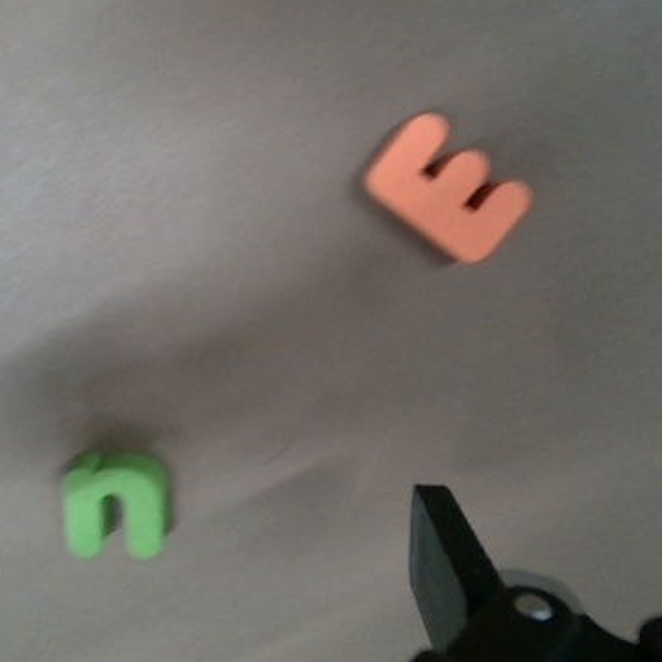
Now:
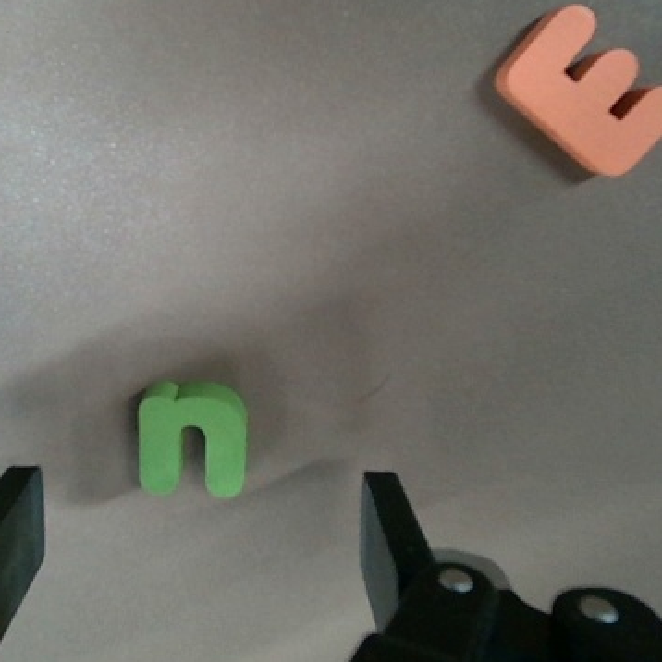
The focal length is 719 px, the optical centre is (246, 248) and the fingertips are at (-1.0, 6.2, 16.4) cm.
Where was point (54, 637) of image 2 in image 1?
out of view
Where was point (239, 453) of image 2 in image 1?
[156, 517]
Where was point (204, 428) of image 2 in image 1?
[124, 495]
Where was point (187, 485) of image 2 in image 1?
[109, 548]
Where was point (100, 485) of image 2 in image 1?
[31, 552]
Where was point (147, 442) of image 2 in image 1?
[71, 511]
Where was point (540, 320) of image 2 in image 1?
[422, 388]
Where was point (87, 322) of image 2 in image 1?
[16, 403]
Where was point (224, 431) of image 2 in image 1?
[142, 498]
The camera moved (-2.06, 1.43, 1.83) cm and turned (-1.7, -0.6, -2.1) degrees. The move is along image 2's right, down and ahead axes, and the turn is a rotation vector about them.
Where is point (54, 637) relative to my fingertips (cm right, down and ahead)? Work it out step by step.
Match in image 1: out of view, so can't triangulate
Depth by eye ≈ 17.6 cm
Right of the camera = (x - centre x) · depth / focal length = (54 - 246) · 17.6 / 719 = -4.7 cm
Down from the camera = (y - centre y) · depth / focal length = (637 - 248) · 17.6 / 719 = 9.5 cm
From the fingertips = (right, down, depth) - fingertips = (-4.7, 9.5, 17.6) - (-1.0, 6.2, 16.4) = (-3.7, 3.3, 1.2) cm
Between the fingers? no
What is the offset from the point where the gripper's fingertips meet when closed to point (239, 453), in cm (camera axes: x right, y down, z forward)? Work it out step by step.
Match in image 1: (156, 517)
Lens distortion: small
Without the rotation = (156, 517) rotated by (1.7, 0.6, 2.1) degrees = (155, 489)
Parallax in x = 155 - 239 = -84 px
Pixels from centre = 155 - 246 = -91 px
Depth = (focal length · move right - pixels from centre · move ahead) / parallax = (719 · (-2.06) - (-91) · 1.83) / (-84) = (-1481.14 - (-166.53)) / (-84) = -1314.61 / (-84) = 15.7 cm
Right of the camera = (x - centre x) · depth / focal length = (239 - 246) · 15.7 / 719 = -0.2 cm
Down from the camera = (y - centre y) · depth / focal length = (453 - 248) · 15.7 / 719 = 4.5 cm
From the fingertips = (right, down, depth) - fingertips = (-0.2, 4.5, 15.7) - (-1.0, 6.2, 16.4) = (0.8, -1.7, -0.7) cm
Between the fingers? maybe
